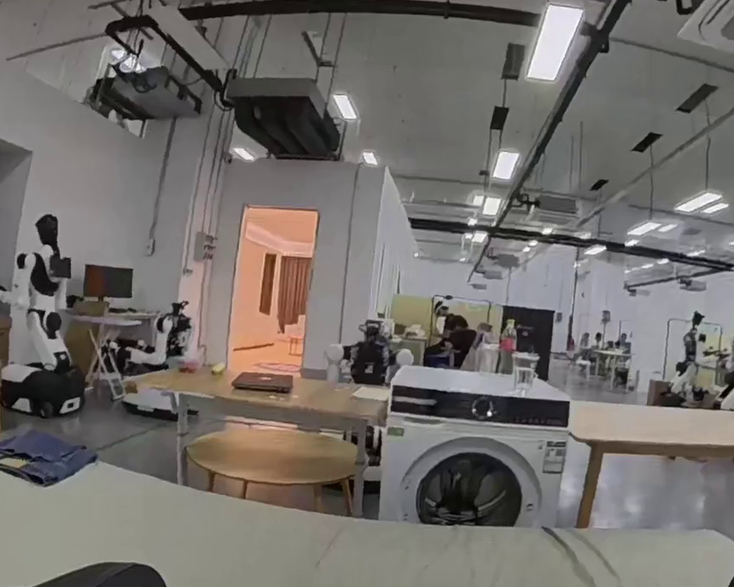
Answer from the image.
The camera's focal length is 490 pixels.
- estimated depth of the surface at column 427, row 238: 9225 millimetres
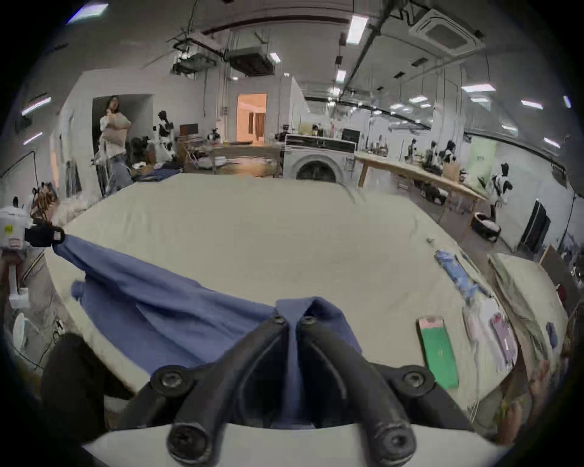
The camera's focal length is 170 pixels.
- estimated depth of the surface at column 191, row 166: 4073 millimetres
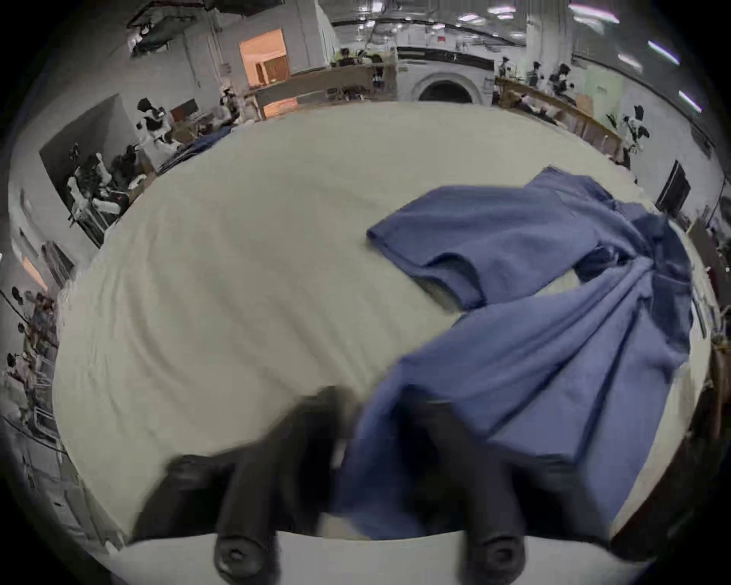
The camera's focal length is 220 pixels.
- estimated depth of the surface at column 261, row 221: 201 millimetres
